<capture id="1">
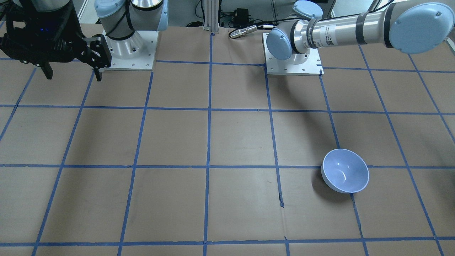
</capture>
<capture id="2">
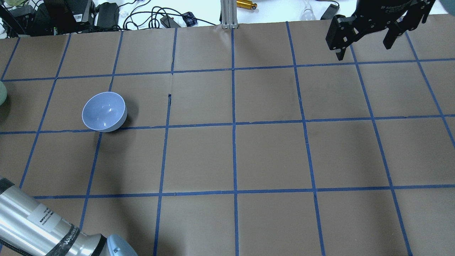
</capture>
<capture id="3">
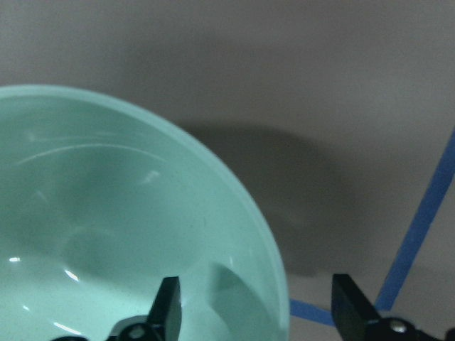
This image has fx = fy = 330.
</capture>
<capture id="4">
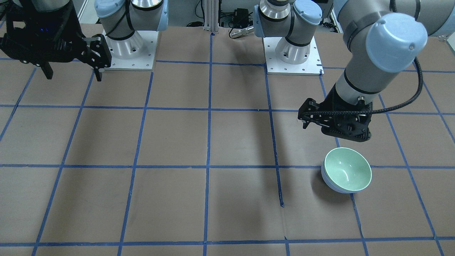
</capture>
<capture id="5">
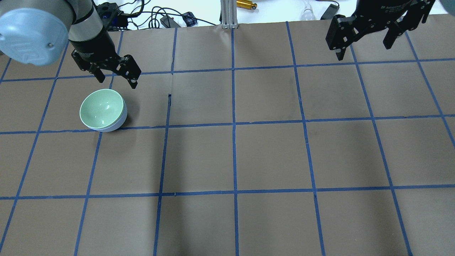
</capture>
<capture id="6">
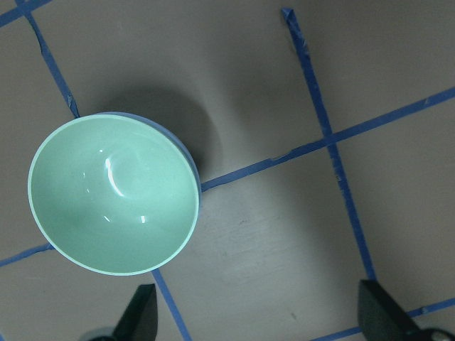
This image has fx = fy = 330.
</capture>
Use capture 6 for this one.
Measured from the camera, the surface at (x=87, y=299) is 16 inches away.
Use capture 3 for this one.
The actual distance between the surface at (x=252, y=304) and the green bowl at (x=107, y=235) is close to 3 inches.
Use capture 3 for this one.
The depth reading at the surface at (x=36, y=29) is 6 inches.
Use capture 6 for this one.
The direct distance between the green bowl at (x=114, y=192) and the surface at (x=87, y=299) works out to 6 inches.
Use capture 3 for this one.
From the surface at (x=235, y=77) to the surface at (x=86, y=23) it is 3 inches.
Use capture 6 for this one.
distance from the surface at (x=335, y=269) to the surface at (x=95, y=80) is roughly 13 inches
